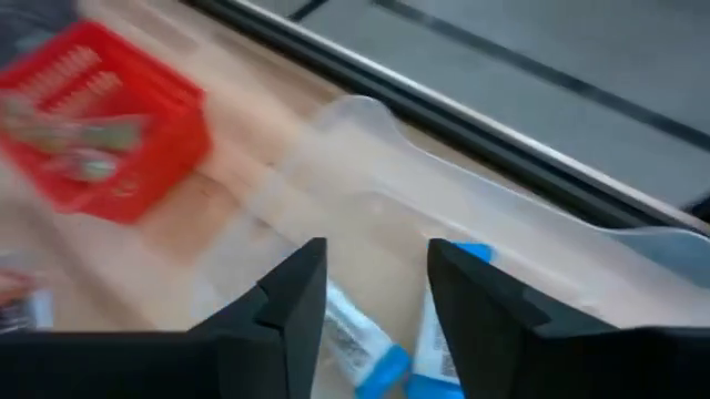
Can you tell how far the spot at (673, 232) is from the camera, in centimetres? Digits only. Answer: 20.5
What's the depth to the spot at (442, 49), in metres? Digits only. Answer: 1.342
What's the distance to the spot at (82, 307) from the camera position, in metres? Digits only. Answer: 0.236
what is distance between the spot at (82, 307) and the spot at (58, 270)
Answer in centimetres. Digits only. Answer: 3.7
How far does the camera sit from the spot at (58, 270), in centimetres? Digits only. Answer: 24.9
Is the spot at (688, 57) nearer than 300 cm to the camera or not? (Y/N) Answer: Y
